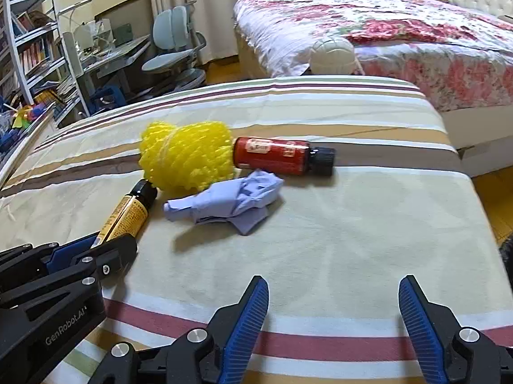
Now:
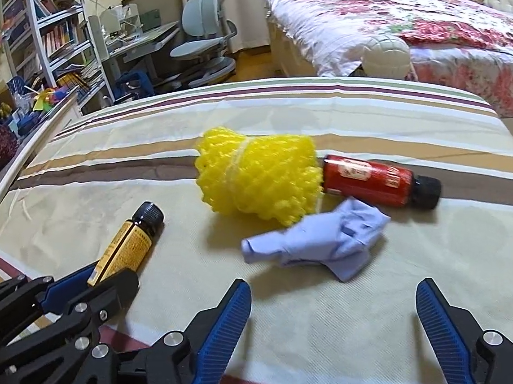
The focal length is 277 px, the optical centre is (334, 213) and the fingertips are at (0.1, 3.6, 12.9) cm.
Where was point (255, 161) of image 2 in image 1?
[179, 141]
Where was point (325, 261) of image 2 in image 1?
[228, 217]
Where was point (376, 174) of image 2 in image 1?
[275, 148]
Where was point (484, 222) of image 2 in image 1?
[383, 184]
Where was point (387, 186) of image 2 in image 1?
[284, 156]
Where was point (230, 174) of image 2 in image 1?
[162, 154]
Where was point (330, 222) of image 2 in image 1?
[232, 185]
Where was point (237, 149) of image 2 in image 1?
[169, 135]
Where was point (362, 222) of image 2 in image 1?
[258, 184]
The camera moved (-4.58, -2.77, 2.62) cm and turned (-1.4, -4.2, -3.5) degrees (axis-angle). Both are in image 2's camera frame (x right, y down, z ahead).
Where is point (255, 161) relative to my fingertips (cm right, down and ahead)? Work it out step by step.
Match in image 1: (179, 141)
Lens distortion: too large to triangulate
Estimated depth ≈ 13.1 cm
Right of the camera ≈ -3.9 cm
Down from the camera ≈ -2.6 cm
Offset = (right, down, depth) − fingertips = (-3.9, -2.6, 13.1) − (0.1, 3.6, 12.9) = (-4.0, -6.2, 0.2) cm
Between the fingers? no
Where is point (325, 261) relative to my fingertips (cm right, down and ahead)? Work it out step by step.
Match in image 1: (228, 217)
Lens distortion: too large to triangulate
Estimated depth ≈ 13.4 cm
Right of the camera = (x − centre x) × depth / focal length = (325 − 334) × 13.4 / 277 = -0.4 cm
Down from the camera = (y − centre y) × depth / focal length = (261 − 213) × 13.4 / 277 = 2.3 cm
Offset = (right, down, depth) − fingertips = (-0.4, 2.3, 13.4) − (0.1, 3.6, 12.9) = (-0.5, -1.3, 0.5) cm
Between the fingers? maybe
